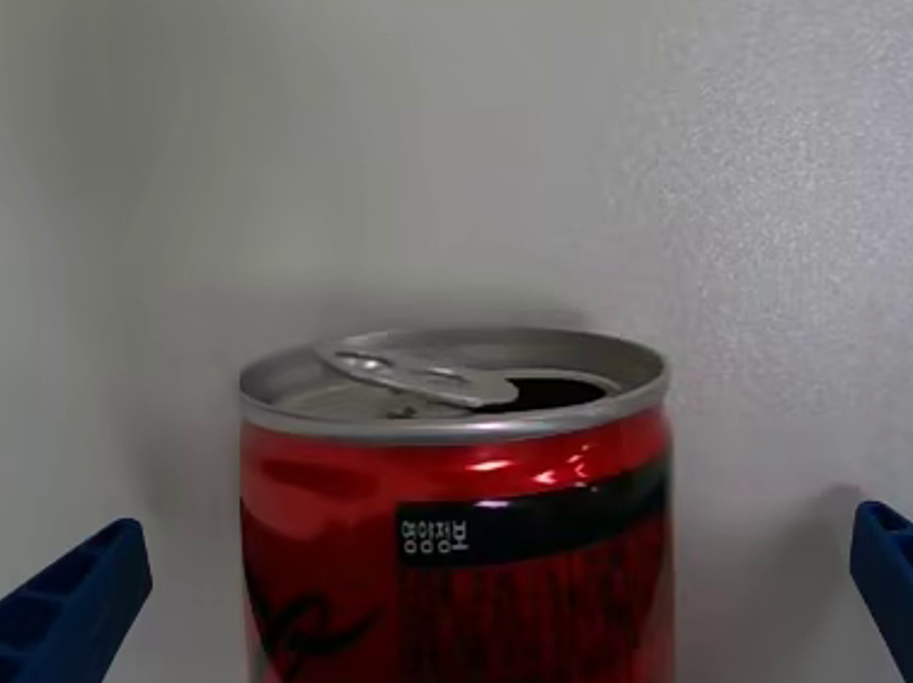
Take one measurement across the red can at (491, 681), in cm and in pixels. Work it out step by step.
Physical size ≈ 4.8 cm
Edges: (250, 681), (669, 681)
Size in pixels = 669 − 250 = 419 px
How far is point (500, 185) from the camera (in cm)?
13.8
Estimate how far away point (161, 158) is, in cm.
14.1
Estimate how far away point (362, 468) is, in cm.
9.3
